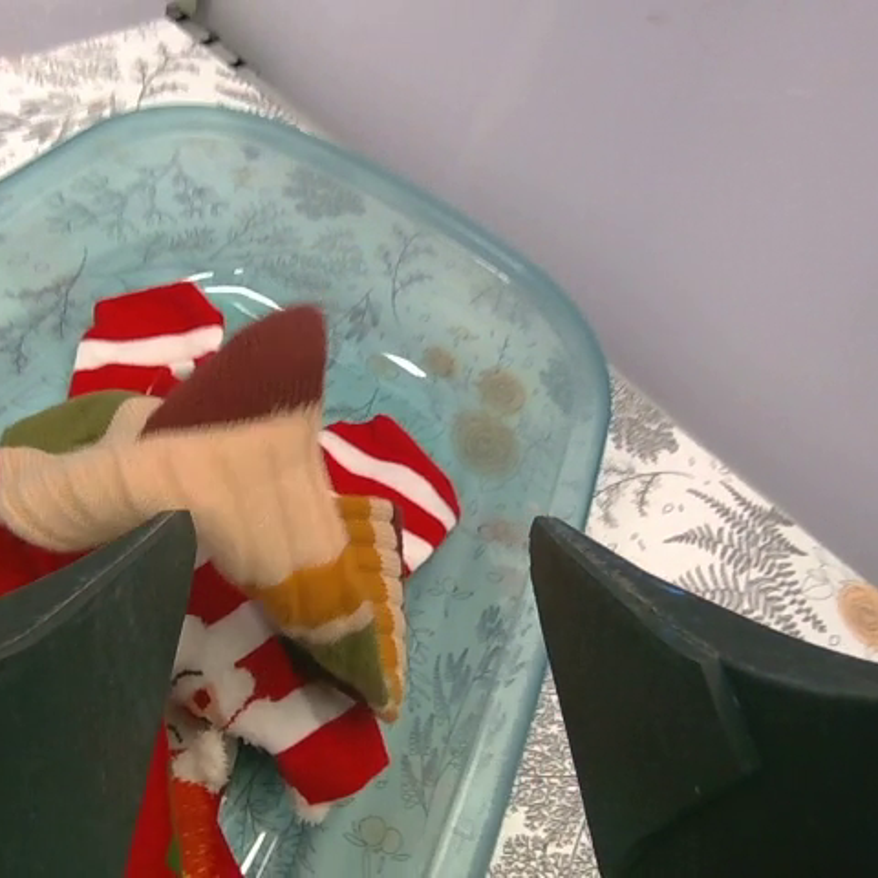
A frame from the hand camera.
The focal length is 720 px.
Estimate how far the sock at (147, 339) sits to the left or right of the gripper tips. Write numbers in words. nine centimetres to the left
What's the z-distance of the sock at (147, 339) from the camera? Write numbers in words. thirty centimetres
